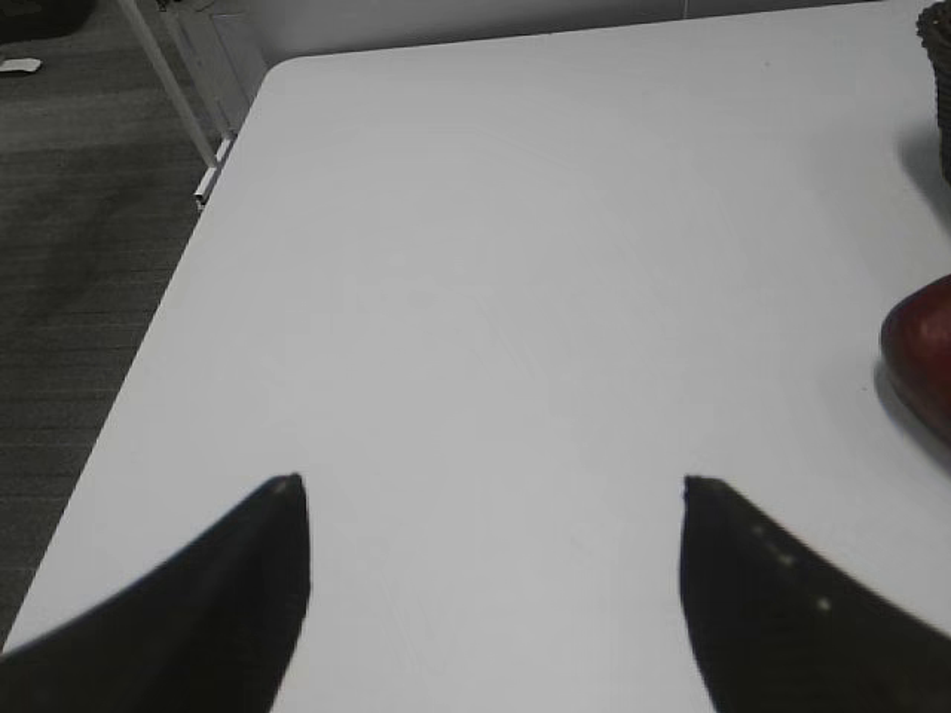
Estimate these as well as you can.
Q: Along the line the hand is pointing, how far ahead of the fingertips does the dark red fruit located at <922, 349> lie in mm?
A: Depth-wise, along the approach, the dark red fruit located at <922, 349> lies in front of the fingers by 200 mm.
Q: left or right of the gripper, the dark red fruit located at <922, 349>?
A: To grasp the dark red fruit located at <922, 349>, the jaws have to slide right.
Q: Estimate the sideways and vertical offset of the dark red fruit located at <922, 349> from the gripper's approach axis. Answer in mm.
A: The alignment correction needed for the dark red fruit located at <922, 349> in the tool frame is 191 mm right and 47 mm down.
